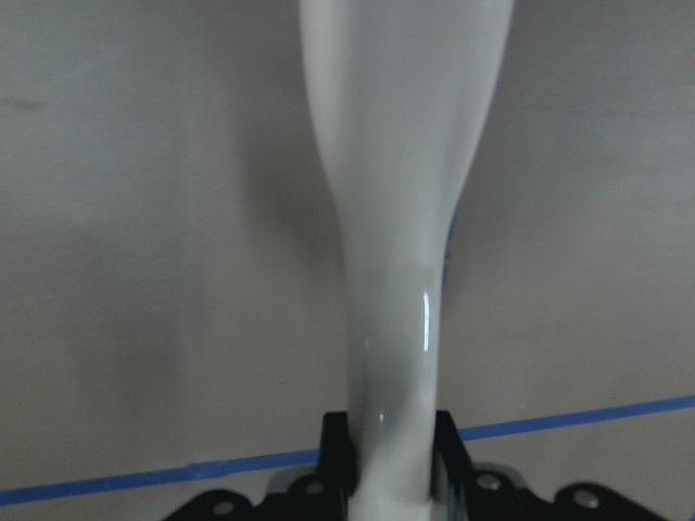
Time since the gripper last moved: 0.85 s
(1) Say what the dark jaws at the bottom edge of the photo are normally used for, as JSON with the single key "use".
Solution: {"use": "gripping and holding objects"}
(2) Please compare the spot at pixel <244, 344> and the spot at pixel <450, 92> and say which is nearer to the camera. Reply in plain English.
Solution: The spot at pixel <450, 92> is closer.
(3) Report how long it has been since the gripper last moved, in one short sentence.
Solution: The gripper last moved 0.85 s ago.
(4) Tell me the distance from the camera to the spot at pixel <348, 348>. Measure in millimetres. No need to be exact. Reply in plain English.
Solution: It's 132 millimetres away.
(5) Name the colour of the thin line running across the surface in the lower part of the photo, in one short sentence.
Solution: The line is blue.
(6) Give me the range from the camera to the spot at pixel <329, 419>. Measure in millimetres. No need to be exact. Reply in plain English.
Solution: 150 millimetres from the camera.
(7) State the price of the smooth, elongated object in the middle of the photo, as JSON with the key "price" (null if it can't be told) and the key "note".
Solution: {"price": null, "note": "The price can't be told from the photo."}
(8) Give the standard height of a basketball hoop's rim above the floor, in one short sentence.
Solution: A standard basketball rim is 10 feet (about 3.05 metres) above the floor.
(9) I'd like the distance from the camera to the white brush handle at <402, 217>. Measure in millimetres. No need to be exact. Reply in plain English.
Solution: Approximately 119 millimetres.
